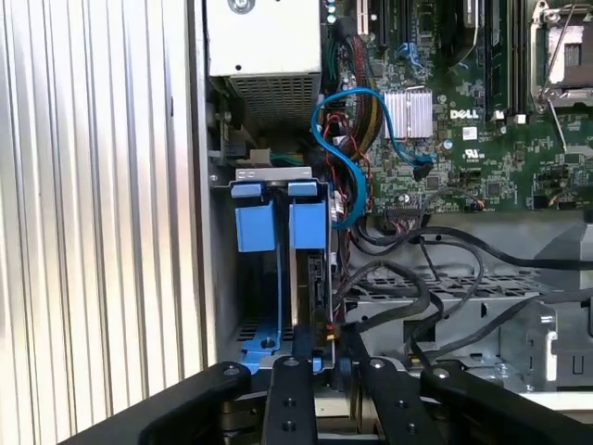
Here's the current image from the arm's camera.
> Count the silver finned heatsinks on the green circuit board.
One
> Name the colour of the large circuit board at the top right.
Green
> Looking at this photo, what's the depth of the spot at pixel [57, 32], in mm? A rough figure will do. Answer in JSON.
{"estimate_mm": 366}
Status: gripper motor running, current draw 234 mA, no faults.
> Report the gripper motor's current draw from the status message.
234 mA
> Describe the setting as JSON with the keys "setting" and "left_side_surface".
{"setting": "inside of an open computer case", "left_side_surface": "ridged, silvery panel"}
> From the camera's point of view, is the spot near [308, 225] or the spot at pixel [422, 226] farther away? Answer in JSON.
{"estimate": "spot at pixel [422, 226]"}
